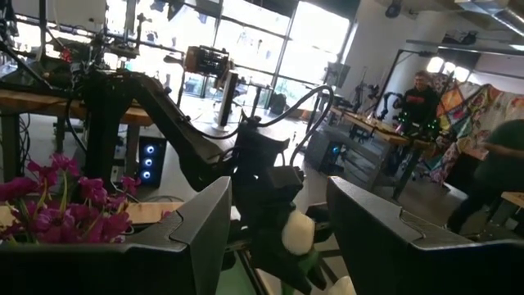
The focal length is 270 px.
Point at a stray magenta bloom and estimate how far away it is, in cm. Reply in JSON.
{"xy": [47, 172], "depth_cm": 31.3}
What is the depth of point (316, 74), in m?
4.946
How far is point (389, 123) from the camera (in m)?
3.480
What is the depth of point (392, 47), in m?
4.871
